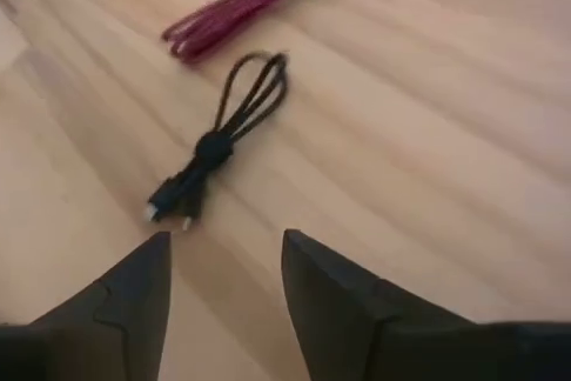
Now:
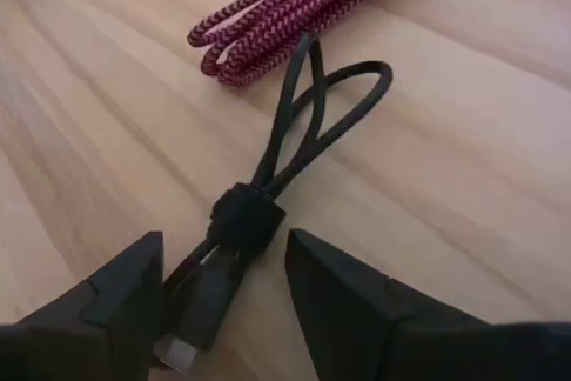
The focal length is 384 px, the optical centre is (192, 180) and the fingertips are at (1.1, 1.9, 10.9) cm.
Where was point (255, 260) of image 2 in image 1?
[211, 170]
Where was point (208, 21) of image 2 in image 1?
[173, 26]
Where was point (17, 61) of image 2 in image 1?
[52, 49]
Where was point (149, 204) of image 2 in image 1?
[147, 141]
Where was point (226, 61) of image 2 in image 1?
[183, 50]
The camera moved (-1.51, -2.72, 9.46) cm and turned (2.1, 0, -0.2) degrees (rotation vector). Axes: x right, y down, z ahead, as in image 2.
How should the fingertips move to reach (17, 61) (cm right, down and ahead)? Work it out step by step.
In image 1: (52, 49)
Lens distortion: small
Corrected for the turn = (52, 49) rotated by (-2.1, 0, 0.2) degrees = (54, 64)
Parallax in x = 54 - 17 = 37 px
Pixels from centre = 54 - 192 = -138 px
Depth = (focal length * move right - pixels from centre * move ahead) / parallax = (384 * (-1.51) - (-138) * 9.46) / 37 = (-579.84 - (-1305.48)) / 37 = 725.64 / 37 = 19.6 cm
Right of the camera: about -9.1 cm
Down from the camera: about -6.2 cm
Offset = (right, down, depth) - fingertips = (-9.1, -6.2, 19.6) - (1.1, 1.9, 10.9) = (-10.2, -8.1, 8.7) cm
Between the fingers? no
